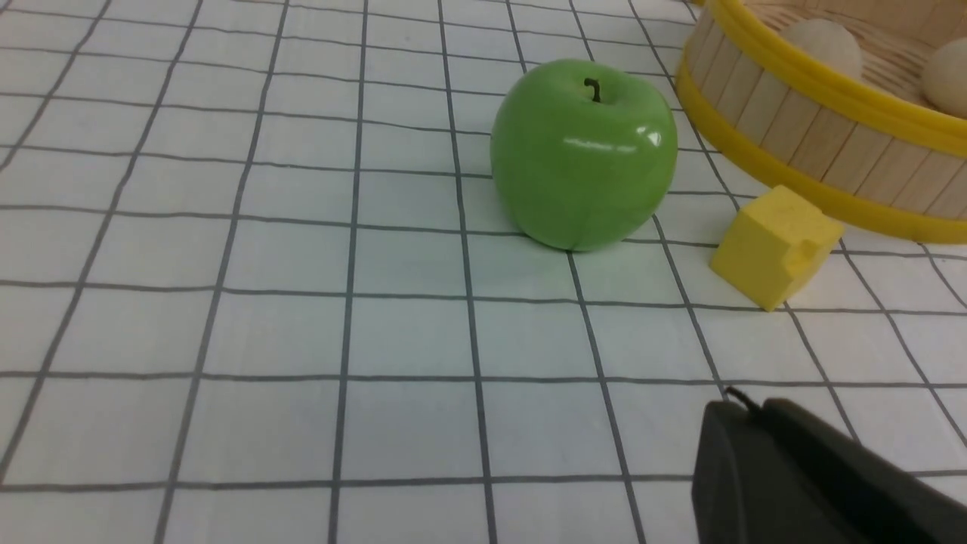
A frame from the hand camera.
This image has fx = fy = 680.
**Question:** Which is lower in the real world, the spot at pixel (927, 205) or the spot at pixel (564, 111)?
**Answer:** the spot at pixel (927, 205)

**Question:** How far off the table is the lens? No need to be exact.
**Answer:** 8 inches

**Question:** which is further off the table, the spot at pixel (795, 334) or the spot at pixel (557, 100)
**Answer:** the spot at pixel (557, 100)

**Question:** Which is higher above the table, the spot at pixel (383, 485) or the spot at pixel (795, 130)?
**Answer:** the spot at pixel (795, 130)

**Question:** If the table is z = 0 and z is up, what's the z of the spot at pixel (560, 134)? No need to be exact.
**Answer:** 2 inches

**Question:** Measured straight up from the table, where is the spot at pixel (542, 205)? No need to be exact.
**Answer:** 1 inch

